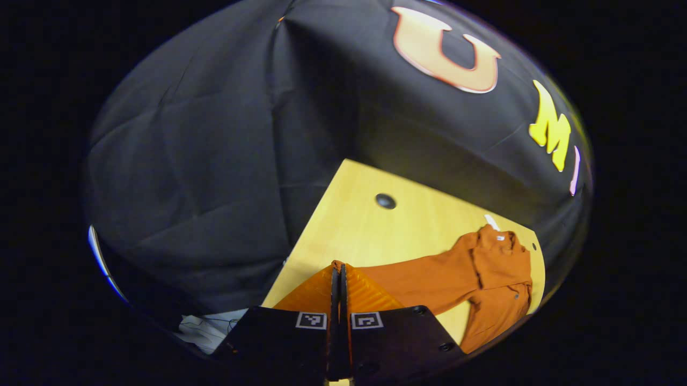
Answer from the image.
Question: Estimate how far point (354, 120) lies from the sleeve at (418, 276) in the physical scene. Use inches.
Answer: about 16.3in

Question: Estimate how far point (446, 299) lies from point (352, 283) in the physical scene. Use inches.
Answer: about 8.7in

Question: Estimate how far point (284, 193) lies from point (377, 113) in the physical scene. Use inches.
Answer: about 15.3in

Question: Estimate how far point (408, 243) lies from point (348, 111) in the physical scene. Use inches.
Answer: about 14.5in

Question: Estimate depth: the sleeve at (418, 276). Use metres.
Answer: about 0.234m

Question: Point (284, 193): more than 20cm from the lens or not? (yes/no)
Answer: yes

